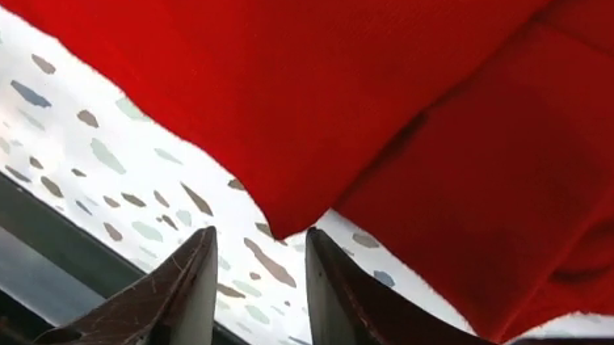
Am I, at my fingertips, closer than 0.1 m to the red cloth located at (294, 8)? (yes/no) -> yes
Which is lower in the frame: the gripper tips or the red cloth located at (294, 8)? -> the gripper tips
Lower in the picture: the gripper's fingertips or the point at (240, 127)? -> the gripper's fingertips
